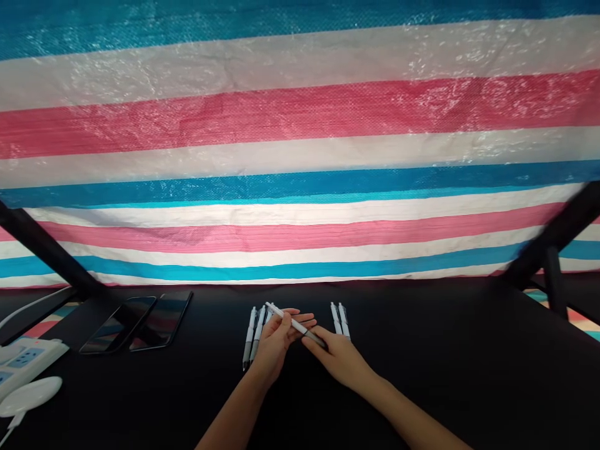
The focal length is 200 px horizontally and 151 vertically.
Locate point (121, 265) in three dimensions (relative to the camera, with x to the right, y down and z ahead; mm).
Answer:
(-449, 133, 479)

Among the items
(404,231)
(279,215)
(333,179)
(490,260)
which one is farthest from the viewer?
(490,260)

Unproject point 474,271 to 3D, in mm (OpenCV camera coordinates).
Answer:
(463, 163, 538)

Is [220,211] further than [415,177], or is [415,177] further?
[220,211]

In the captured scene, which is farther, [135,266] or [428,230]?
[135,266]

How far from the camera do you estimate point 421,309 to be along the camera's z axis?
64.5 cm

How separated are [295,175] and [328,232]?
15.3cm

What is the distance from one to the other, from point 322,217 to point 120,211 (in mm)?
406

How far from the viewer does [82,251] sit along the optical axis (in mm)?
466

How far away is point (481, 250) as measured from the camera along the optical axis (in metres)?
0.479

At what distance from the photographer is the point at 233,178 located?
301 millimetres

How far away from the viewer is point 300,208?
1.129 feet

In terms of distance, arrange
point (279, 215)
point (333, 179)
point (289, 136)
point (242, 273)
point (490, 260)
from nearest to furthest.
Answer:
point (289, 136), point (333, 179), point (279, 215), point (242, 273), point (490, 260)

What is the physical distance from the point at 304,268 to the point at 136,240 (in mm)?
357

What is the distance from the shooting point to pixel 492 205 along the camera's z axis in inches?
15.05

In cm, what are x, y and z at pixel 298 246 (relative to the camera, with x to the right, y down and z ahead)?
(-0.3, 5.5, 39.2)

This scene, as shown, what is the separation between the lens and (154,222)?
1.260ft

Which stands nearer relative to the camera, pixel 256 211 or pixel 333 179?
pixel 333 179

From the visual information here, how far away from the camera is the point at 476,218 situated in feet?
1.307

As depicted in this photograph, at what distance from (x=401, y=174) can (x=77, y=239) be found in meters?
0.677

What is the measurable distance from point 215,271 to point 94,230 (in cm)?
26.4

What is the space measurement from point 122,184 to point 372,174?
16.04 inches

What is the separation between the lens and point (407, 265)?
18.72 inches
